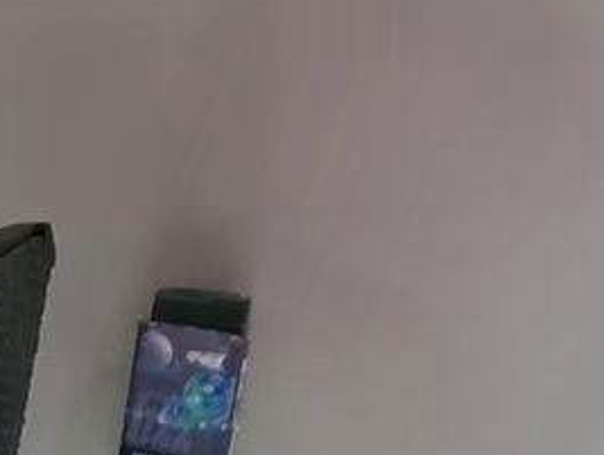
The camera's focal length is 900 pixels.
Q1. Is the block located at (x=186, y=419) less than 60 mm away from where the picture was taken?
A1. No.

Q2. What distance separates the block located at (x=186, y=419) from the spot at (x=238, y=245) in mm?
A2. Roughly 34 mm.

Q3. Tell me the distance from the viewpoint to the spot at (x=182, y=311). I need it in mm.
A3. Roughly 150 mm.

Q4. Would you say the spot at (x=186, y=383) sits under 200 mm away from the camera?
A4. Yes.

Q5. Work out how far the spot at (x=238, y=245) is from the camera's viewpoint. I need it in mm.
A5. Roughly 161 mm.

